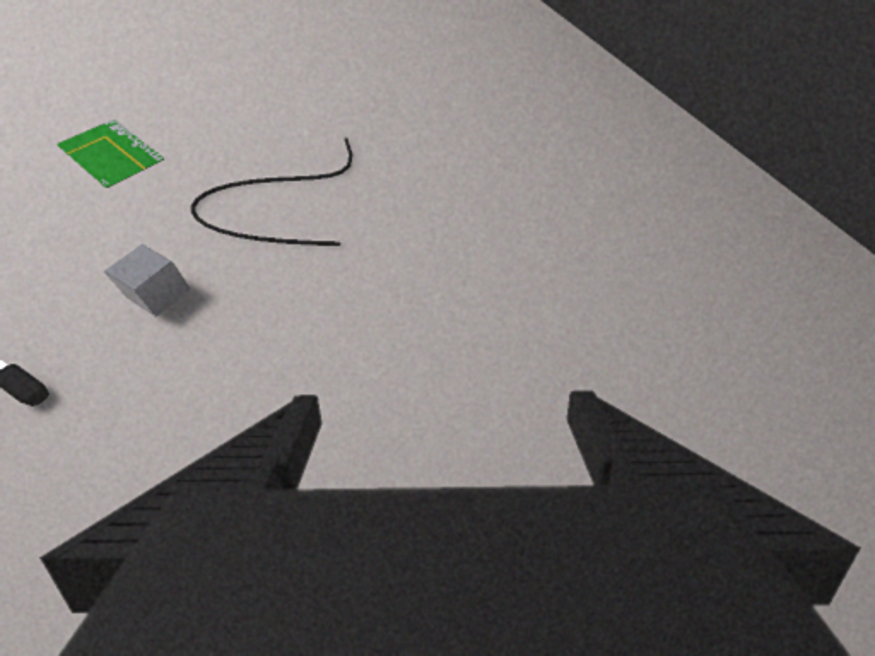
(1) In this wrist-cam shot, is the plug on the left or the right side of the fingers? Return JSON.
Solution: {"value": "left"}
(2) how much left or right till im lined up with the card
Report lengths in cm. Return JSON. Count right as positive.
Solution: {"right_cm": -29}
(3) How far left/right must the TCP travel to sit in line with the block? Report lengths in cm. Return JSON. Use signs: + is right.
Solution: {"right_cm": -19}
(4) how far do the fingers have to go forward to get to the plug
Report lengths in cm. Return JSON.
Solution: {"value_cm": 12}
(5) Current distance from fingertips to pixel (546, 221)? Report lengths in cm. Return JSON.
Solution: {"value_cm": 29}
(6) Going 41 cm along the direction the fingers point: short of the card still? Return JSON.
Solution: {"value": false}
